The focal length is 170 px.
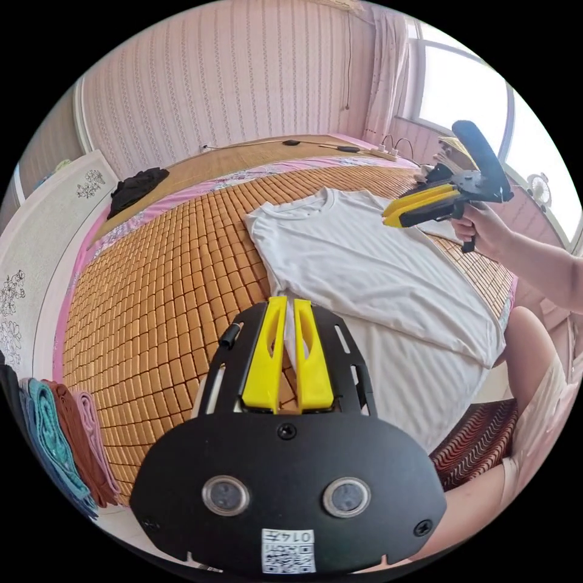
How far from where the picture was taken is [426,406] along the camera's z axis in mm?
190

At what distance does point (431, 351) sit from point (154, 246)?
73.7cm

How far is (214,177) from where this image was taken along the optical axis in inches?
26.45

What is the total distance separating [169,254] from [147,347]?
0.804 feet

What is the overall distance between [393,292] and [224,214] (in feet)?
1.63

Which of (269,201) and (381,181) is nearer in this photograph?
(269,201)

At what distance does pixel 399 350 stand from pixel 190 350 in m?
0.35

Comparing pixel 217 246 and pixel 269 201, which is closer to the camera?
pixel 217 246

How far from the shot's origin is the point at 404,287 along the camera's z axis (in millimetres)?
305

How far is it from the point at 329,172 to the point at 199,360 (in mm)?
822

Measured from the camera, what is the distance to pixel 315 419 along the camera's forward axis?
0.05m

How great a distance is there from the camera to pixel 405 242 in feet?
1.26

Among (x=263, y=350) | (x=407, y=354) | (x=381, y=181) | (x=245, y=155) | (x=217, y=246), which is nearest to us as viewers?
(x=263, y=350)

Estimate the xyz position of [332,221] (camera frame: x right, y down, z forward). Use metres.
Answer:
(0.104, -0.200, 0.423)

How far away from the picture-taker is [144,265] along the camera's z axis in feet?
1.19

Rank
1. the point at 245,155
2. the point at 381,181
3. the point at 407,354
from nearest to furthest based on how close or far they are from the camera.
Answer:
the point at 407,354
the point at 381,181
the point at 245,155

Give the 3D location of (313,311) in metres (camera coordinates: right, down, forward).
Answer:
(0.012, 0.009, 0.106)

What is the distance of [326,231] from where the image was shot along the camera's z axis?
399 mm

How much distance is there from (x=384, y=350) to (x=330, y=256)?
215mm

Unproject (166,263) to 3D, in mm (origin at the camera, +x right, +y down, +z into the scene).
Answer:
(-318, -84, 355)

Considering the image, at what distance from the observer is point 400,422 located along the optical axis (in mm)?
183

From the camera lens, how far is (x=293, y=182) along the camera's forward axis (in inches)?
22.24

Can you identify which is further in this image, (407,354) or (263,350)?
(407,354)
